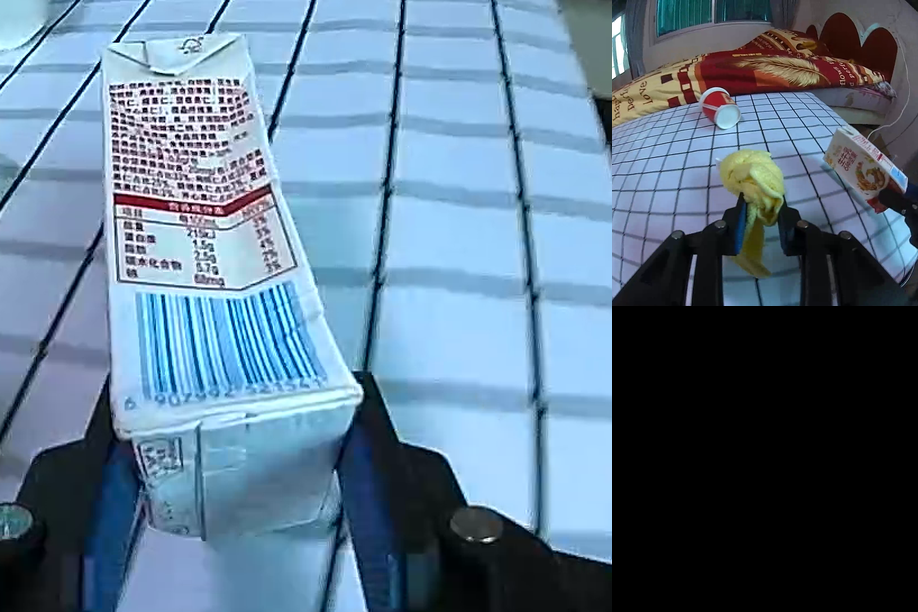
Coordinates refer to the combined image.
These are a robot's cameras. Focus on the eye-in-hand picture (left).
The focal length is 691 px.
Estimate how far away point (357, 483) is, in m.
0.095
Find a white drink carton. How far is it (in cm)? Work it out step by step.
Location: (205, 229)
Opposite edges: (106, 295), (313, 278)
Size in pixels = sqrt((313 - 106)^2 + (295 - 278)^2) = 208 px
True size: about 3.5 cm
Depth = focal length * true size / size in pixels = 691 * 3.5 / 208 = 11.6 cm
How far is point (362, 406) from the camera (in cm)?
10.3
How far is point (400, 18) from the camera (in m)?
0.314
